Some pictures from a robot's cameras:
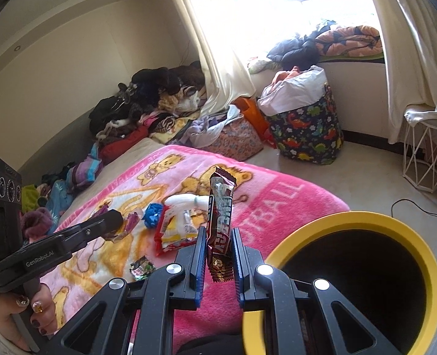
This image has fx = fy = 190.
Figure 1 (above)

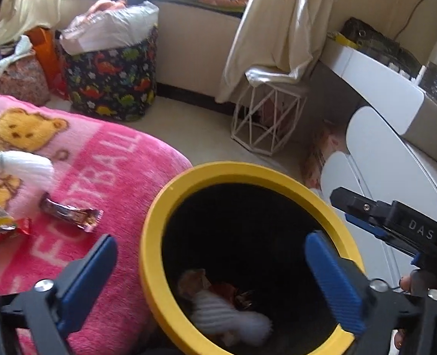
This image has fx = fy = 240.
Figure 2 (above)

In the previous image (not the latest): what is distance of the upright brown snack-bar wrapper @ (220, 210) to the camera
11.4 centimeters.

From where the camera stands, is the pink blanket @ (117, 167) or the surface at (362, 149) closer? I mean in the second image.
The pink blanket @ (117, 167).

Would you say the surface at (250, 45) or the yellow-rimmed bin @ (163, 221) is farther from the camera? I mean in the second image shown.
The surface at (250, 45).

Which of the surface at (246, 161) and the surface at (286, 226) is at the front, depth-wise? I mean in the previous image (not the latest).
The surface at (286, 226).

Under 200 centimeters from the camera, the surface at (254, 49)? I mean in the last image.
Yes.

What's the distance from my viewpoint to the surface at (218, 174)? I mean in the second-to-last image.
13.3 centimeters.

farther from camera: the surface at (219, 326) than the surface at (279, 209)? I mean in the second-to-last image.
No.

